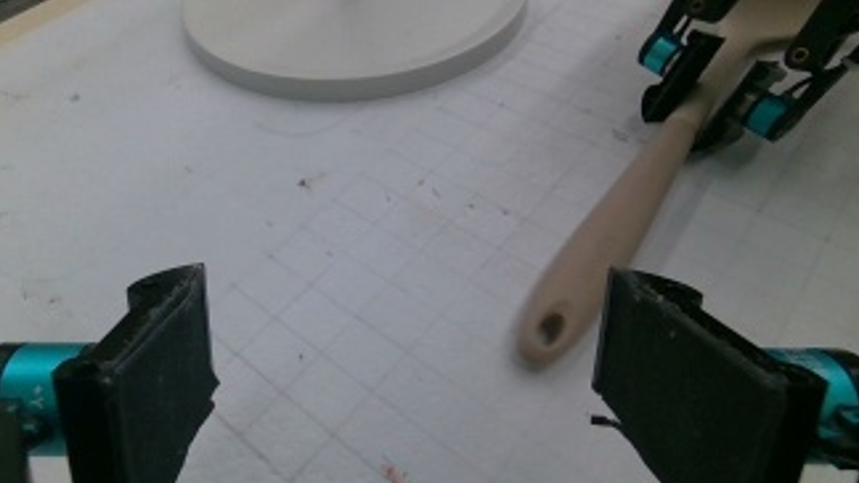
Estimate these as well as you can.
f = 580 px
Which is horizontally closer to the image's left edge, the handle or the beige ladle? Format: JSON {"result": "the handle"}
As a diptych made by cutting this image in two, which panel shows the beige ladle, left or right? Format: JSON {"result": "right"}
